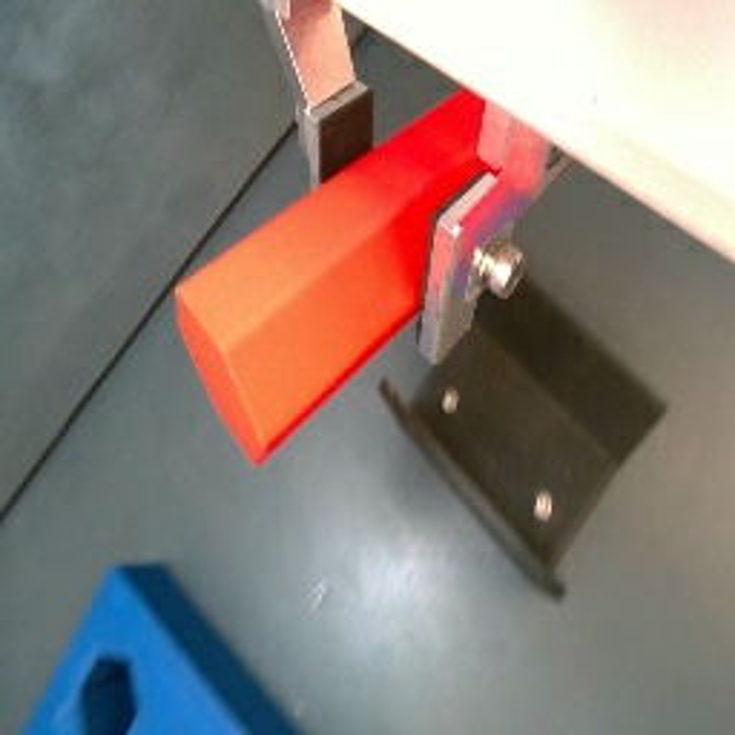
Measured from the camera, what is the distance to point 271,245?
0.117 m

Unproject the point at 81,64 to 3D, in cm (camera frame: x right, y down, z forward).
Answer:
(-20.5, -17.0, 32.9)

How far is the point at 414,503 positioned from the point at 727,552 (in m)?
0.182

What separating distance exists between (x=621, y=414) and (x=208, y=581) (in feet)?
0.952

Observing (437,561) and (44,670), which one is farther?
(44,670)

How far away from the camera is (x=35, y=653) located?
0.349 meters

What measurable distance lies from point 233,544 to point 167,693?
0.083m

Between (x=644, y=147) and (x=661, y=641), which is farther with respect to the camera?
(x=661, y=641)

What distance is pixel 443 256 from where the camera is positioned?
11.6 cm

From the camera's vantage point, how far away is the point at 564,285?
31.3 centimetres

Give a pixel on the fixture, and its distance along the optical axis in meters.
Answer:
[538,437], 0.289 meters

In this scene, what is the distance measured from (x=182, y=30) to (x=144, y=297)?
162mm

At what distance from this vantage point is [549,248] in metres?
0.321

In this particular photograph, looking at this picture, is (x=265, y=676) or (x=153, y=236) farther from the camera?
(x=153, y=236)

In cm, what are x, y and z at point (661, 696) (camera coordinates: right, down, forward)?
(17.0, 13.7, 25.0)

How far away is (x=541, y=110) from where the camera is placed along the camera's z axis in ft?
0.238

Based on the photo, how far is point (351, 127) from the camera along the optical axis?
5.54 inches

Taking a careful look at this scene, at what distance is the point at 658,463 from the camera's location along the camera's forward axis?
275 mm
